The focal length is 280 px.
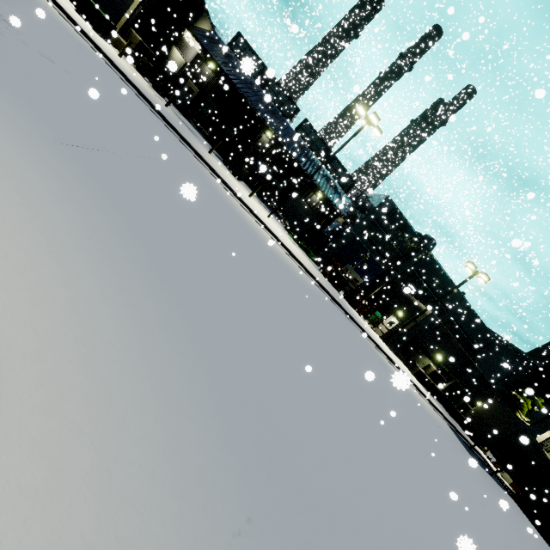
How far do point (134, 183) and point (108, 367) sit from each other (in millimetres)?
4527

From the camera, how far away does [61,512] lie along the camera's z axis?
1558 millimetres

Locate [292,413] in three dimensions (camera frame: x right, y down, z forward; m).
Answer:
(0.27, 2.16, 4.29)

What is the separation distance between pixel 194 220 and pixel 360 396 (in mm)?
6799

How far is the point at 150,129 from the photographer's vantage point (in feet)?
35.7

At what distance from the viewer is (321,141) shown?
119 ft

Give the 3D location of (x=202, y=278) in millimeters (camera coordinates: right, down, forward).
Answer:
(-1344, 72, 5090)

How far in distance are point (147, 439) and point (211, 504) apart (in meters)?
0.77

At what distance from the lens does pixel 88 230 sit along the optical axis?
3.47 m

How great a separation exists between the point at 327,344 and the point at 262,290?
332 cm

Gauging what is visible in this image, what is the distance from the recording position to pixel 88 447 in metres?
1.89

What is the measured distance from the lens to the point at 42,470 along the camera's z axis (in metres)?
1.62

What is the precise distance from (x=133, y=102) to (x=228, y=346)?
503 inches

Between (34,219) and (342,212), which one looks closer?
(34,219)

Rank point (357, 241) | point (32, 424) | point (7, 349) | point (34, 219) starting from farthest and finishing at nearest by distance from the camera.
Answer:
1. point (357, 241)
2. point (34, 219)
3. point (7, 349)
4. point (32, 424)

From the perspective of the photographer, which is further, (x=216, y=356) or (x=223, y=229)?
(x=223, y=229)

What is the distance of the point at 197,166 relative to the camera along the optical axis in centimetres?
1347

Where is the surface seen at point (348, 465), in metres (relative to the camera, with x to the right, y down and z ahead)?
(1.22, 3.16, 4.57)

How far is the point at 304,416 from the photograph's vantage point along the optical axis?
4539 millimetres

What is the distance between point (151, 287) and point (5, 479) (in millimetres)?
2413

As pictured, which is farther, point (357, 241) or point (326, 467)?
point (357, 241)

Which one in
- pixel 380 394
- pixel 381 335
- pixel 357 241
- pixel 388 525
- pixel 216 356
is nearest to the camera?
pixel 216 356

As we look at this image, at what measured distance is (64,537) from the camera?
1.50 meters
